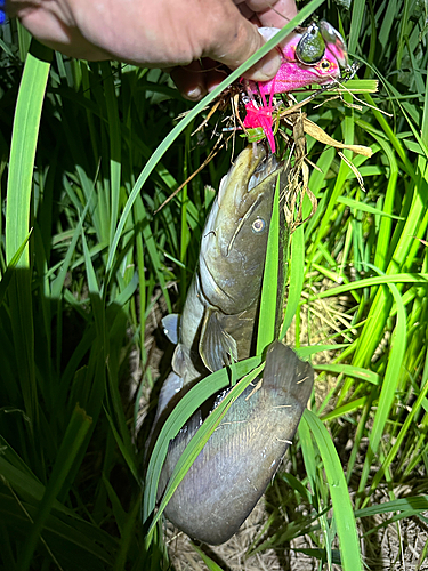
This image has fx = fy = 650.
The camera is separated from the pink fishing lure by 38 centimeters.
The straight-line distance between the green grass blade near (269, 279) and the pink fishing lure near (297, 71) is 12 centimeters.
